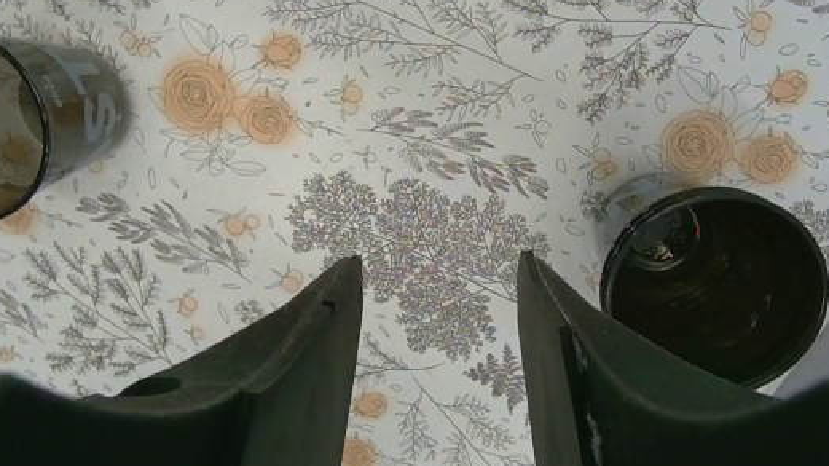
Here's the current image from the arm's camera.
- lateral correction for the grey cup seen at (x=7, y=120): left
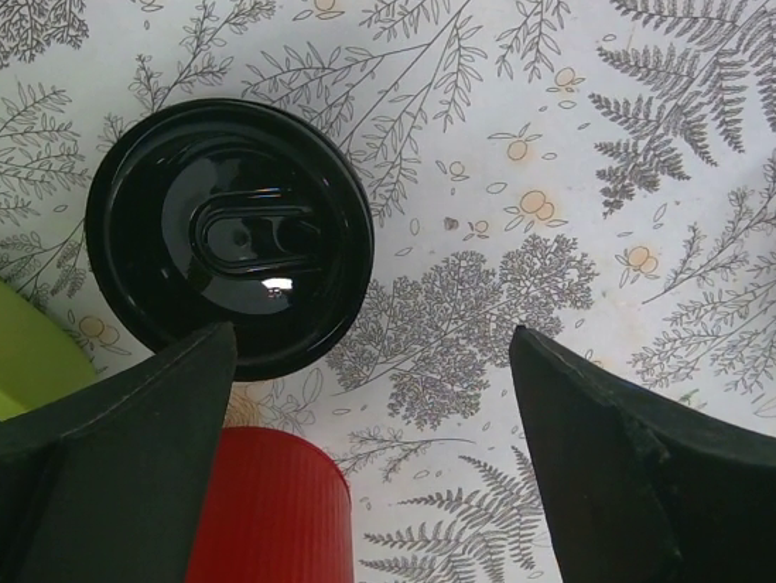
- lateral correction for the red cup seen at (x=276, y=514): left
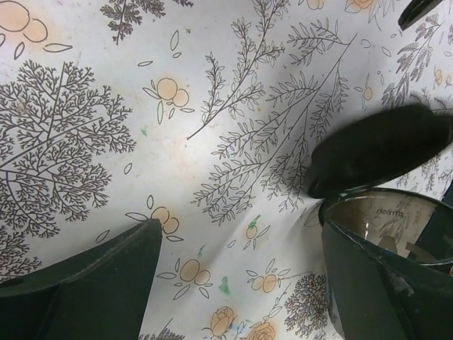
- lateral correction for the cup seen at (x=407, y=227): right
